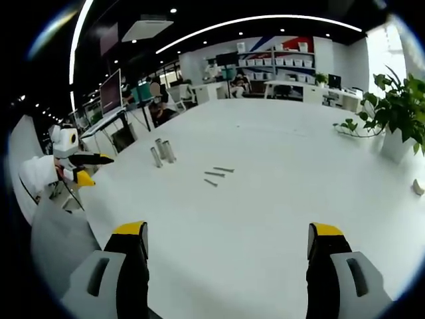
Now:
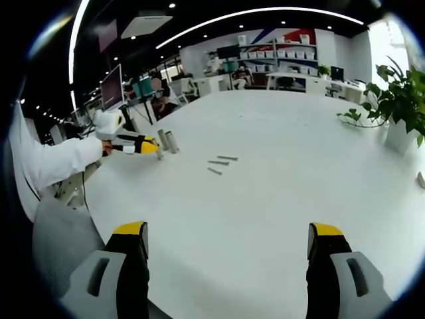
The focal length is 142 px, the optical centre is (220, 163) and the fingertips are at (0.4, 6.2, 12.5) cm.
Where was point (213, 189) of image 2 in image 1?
[209, 200]
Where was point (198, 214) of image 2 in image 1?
[194, 223]
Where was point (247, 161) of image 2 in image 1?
[244, 171]
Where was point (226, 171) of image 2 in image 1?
[222, 183]
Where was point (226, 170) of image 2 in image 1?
[221, 181]
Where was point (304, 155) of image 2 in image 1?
[299, 167]
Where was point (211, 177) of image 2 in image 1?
[207, 188]
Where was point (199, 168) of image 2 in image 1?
[196, 178]
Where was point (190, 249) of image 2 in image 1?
[187, 255]
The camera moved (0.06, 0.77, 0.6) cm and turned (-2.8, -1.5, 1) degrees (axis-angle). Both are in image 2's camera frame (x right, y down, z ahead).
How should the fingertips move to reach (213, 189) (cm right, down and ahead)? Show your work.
Same point in image 1: (209, 200)
Lens distortion: small
With the camera's turn undone = (209, 200) rotated by (2.8, 1.5, -1) degrees = (213, 193)
Parallax in y = 193 − 189 = 4 px, too small to triangulate
Depth by eye ≈ 26.3 cm
Right of the camera ≈ -1.3 cm
Down from the camera ≈ 5.0 cm
From the fingertips = (right, down, depth) − fingertips = (-1.3, 5.0, 26.3) − (0.4, 6.2, 12.5) = (-1.7, -1.2, 13.8) cm
Between the fingers? no
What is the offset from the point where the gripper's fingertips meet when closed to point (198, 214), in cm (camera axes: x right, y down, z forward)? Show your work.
Same point in image 1: (194, 223)
Lens distortion: small
With the camera's turn undone = (194, 223) rotated by (2.8, 1.5, -1) degrees = (199, 215)
Parallax in x = 199 − 198 = 1 px, too small to triangulate
Depth by eye ≈ 22.4 cm
Right of the camera ≈ -3.7 cm
Down from the camera ≈ 8.5 cm
From the fingertips = (right, down, depth) − fingertips = (-3.7, 8.5, 22.4) − (0.4, 6.2, 12.5) = (-4.1, 2.3, 9.9) cm
Between the fingers? no
